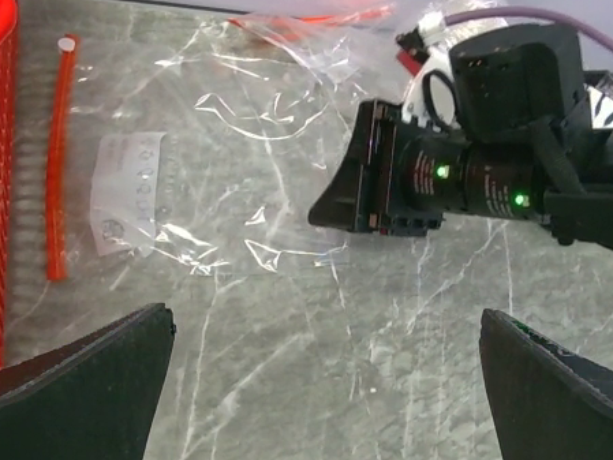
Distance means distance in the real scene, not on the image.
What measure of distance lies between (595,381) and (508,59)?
0.244 metres

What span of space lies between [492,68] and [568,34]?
0.147 feet

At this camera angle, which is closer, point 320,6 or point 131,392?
point 131,392

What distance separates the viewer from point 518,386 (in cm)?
11.1

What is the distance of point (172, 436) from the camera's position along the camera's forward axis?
390mm

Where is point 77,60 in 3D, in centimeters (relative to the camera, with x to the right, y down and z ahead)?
(-22.3, -16.5, 54.5)

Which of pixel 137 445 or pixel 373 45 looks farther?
pixel 373 45

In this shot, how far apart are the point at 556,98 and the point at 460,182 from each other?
85mm

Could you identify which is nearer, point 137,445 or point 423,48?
point 137,445

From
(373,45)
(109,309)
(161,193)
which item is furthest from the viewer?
(373,45)

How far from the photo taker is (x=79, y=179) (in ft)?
1.567

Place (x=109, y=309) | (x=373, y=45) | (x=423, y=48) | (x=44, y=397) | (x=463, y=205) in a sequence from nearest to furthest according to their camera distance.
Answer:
(x=44, y=397)
(x=463, y=205)
(x=423, y=48)
(x=109, y=309)
(x=373, y=45)

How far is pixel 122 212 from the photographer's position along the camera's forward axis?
47.3 centimetres

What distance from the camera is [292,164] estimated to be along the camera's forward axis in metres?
0.553

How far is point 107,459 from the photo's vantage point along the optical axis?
11.1 centimetres

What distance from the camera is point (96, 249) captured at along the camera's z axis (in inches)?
17.68

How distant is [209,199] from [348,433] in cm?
24.2

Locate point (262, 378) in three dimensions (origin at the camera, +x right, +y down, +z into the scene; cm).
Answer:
(-3.5, 12.0, 43.0)

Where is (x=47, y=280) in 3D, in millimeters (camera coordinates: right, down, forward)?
(-200, 39, 425)

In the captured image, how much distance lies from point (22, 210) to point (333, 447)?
0.315m

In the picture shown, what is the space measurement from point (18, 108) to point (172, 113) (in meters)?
0.133

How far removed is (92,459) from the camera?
105 mm

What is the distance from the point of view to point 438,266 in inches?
21.20
